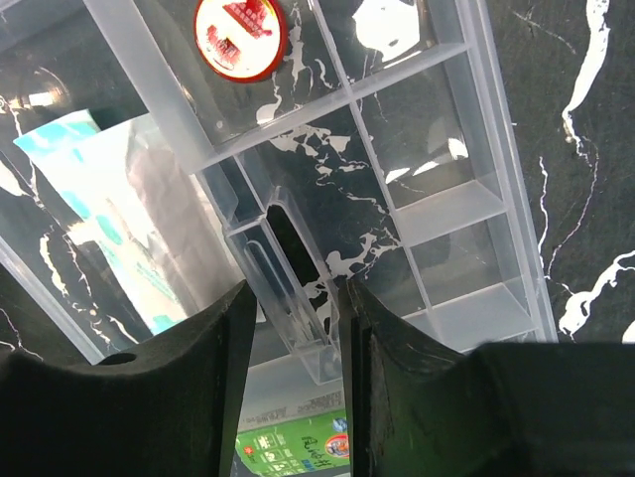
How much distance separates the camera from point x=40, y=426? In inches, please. 1.4
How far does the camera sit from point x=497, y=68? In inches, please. 4.7
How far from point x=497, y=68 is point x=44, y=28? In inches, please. 5.4
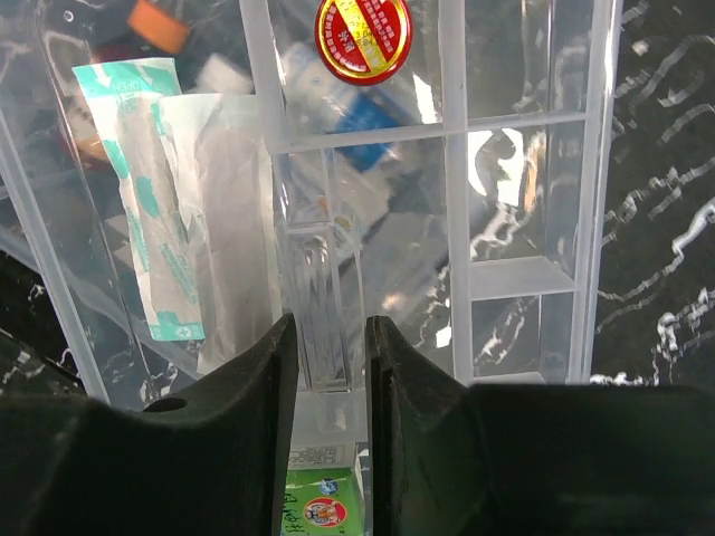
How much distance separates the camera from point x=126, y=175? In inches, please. 5.2
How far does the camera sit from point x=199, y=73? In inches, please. 9.8
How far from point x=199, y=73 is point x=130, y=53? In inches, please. 1.5
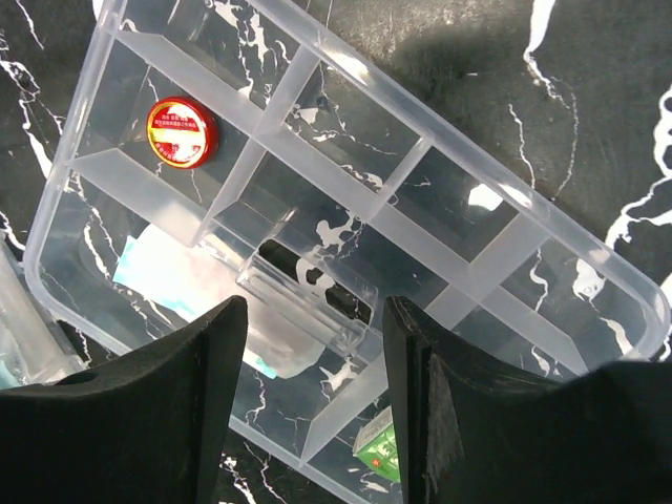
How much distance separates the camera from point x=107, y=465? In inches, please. 2.2
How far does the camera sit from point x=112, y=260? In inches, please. 7.6
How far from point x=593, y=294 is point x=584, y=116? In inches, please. 2.6
